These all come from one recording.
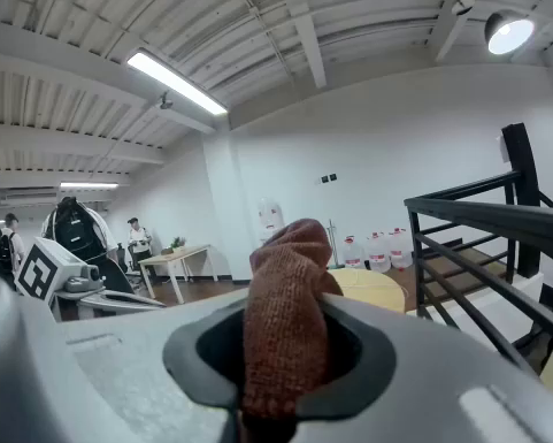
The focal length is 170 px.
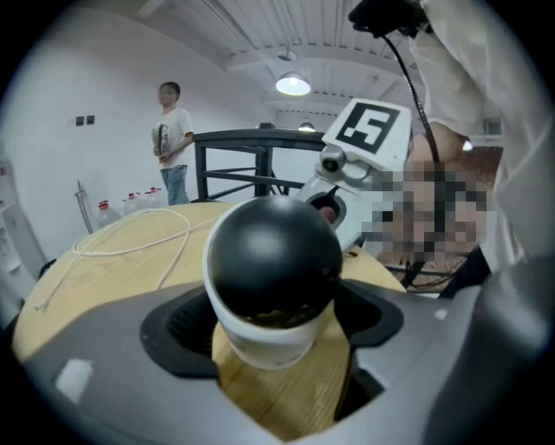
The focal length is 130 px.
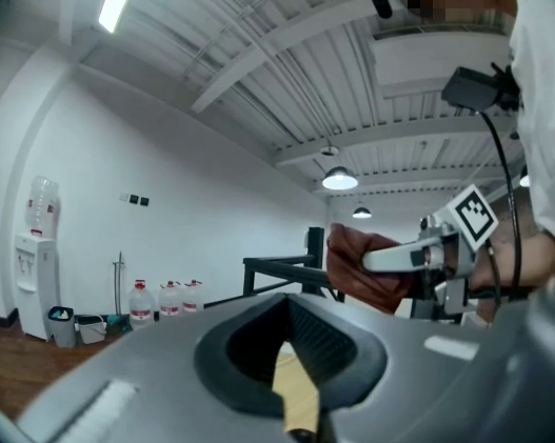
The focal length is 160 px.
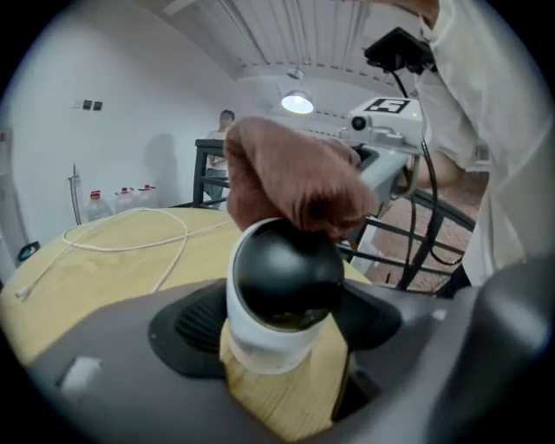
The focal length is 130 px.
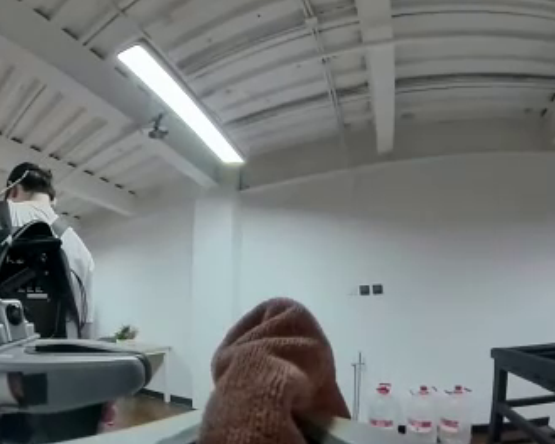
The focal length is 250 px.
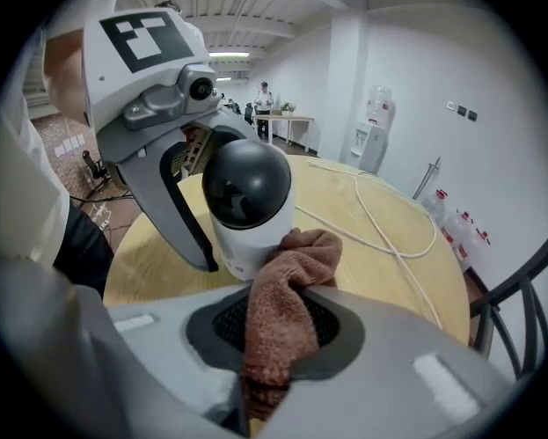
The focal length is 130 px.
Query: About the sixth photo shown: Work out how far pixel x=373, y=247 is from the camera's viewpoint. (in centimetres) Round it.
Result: 15 centimetres
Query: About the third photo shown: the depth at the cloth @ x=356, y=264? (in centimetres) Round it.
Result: 20 centimetres
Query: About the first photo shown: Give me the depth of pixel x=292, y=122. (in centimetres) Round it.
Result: 223 centimetres
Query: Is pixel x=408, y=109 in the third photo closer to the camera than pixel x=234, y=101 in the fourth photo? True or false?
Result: True
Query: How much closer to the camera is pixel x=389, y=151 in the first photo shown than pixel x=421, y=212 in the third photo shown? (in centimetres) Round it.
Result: 190 centimetres
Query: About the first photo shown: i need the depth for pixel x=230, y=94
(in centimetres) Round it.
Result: 213 centimetres
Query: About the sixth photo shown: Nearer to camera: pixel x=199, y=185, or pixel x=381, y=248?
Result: Pixel x=381, y=248
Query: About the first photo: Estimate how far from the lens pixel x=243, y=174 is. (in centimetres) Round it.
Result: 261 centimetres
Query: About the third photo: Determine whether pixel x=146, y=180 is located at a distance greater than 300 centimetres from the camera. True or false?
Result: False
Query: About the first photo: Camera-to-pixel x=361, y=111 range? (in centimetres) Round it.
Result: 188 centimetres
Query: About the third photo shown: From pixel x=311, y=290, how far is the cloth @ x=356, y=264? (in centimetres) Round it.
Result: 156 centimetres
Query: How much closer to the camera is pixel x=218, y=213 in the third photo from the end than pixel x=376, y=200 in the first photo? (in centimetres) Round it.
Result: 169 centimetres
